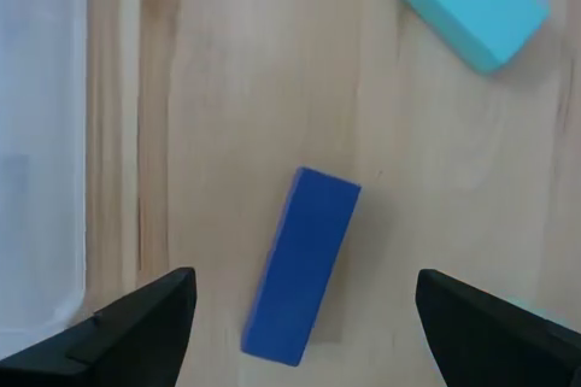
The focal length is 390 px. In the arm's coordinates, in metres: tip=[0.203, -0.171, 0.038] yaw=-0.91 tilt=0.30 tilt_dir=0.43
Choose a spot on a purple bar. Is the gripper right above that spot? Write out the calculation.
Purple bar: at (301, 265)
Spot straight below the gripper: (297, 263)
Error right in the image ≈ 0.002 m
Error up in the image ≈ -0.002 m
Image right, in the arm's axes = (cos(yaw), sin(yaw)) = (cos(-0.91), sin(-0.91)) = (0.614, -0.790)
Image up, in the arm's axes = (-sin(yaw), cos(yaw)) = (0.790, 0.614)
Move = error right * image right + error up * image up = 0.002 * (0.614, -0.790) + (-0.002) * (0.790, 0.614) = (0.000, -0.003) m
Target = tip + move = (0.203, -0.171) + (0.000, -0.003) = (0.203, -0.174) m
Length of the move = sqrt(0.000^2 + (-0.003)^2) = 0.003 m
Lined up (within 0.02 m)? 0.003 < 0.02, so yes
